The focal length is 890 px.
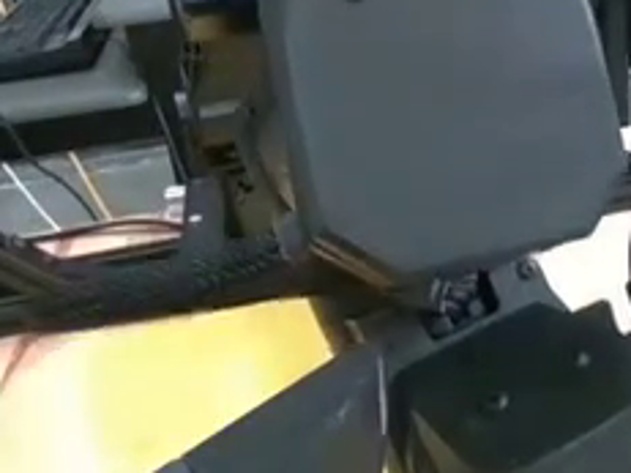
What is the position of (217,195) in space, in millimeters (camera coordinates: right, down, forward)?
(-74, -33, 749)

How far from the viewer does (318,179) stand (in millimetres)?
141

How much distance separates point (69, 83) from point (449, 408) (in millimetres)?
942

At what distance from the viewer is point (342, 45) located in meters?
0.143

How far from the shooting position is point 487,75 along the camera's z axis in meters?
0.144

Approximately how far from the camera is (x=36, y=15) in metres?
1.264

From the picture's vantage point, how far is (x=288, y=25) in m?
0.144

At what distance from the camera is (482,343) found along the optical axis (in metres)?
0.175

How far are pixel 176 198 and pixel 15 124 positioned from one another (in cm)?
24.9

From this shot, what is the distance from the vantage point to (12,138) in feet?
3.196

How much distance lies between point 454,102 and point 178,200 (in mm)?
682

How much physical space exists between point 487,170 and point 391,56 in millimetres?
24

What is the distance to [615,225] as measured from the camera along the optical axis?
25.34 inches

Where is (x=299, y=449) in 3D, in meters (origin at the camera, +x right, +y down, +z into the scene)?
(-0.001, 0.018, 0.079)

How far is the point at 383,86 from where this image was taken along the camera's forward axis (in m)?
0.143

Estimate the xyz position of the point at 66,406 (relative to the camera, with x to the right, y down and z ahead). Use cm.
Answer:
(-13.9, 9.8, 55.9)
